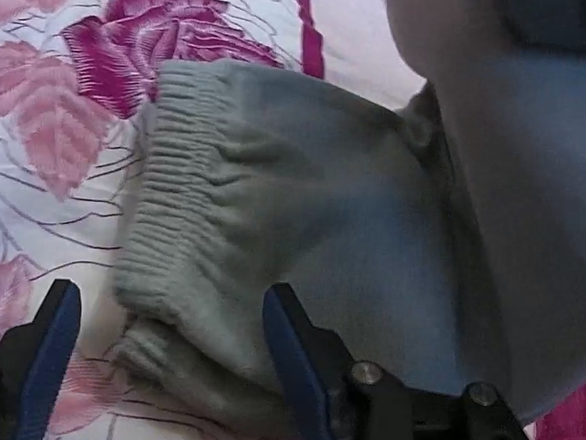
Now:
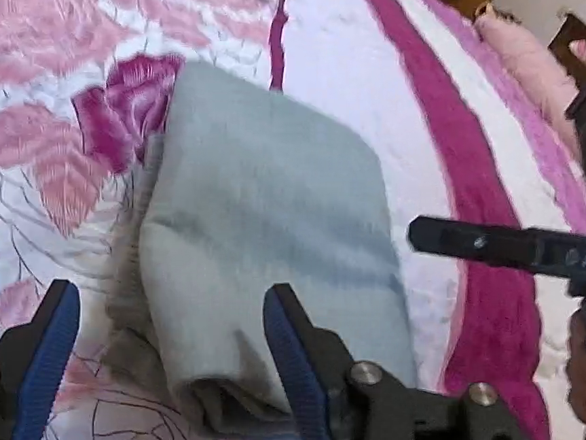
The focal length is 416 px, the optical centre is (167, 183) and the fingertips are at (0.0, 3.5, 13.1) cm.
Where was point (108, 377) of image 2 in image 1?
[125, 382]
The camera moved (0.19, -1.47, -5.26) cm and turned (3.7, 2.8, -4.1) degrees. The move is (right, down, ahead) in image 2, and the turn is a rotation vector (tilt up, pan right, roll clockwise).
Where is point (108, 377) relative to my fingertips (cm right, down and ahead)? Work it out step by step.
Same point in image 1: (125, 382)
Lens distortion: too large to triangulate
Depth by eye ≈ 18.1 cm
Right of the camera ≈ -2.8 cm
Down from the camera ≈ 9.2 cm
Offset = (right, down, depth) − fingertips = (-2.8, 9.2, 18.1) − (0.0, 3.5, 13.1) = (-2.8, 5.7, 5.0) cm
Between the fingers? no
